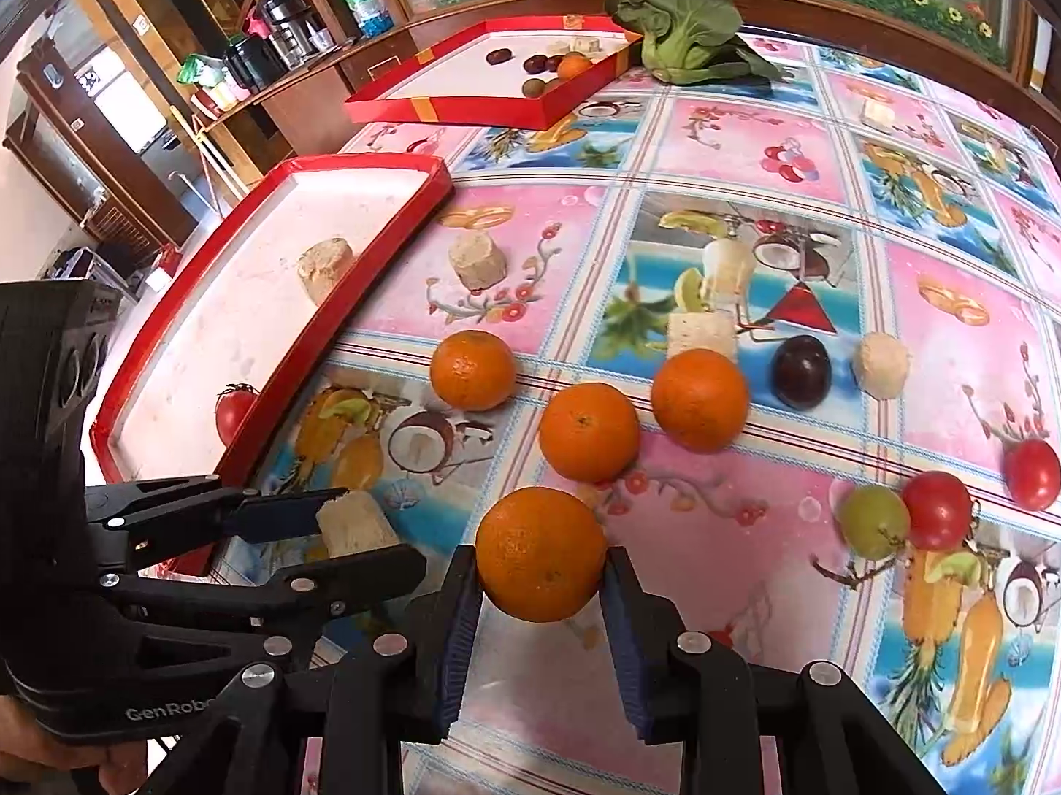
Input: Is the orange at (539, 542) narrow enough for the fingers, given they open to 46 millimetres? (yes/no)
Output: yes
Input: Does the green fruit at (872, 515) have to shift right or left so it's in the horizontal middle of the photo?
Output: left
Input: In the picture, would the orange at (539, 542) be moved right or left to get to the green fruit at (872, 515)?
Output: right
